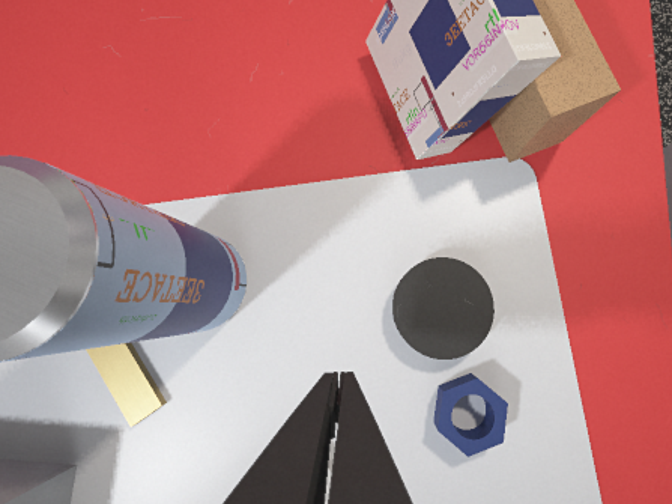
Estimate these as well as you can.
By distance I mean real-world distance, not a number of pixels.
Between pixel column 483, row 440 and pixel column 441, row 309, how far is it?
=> 6.5 centimetres
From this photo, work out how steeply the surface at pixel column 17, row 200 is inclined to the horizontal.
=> 0°
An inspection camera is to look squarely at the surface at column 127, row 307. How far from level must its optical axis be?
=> 0°
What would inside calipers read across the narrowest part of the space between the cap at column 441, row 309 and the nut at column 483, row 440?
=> 1.2 centimetres
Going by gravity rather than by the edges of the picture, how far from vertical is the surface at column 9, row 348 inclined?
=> 44°
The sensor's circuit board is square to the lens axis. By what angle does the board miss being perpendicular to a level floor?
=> 81°
